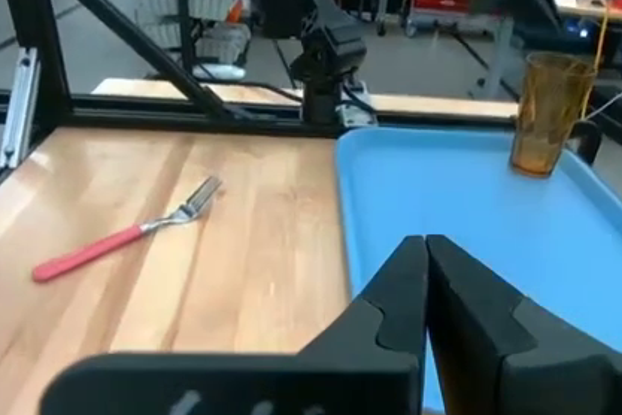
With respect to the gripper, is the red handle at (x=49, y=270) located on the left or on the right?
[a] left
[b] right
a
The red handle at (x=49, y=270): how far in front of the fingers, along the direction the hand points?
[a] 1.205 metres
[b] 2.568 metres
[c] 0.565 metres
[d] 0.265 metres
d
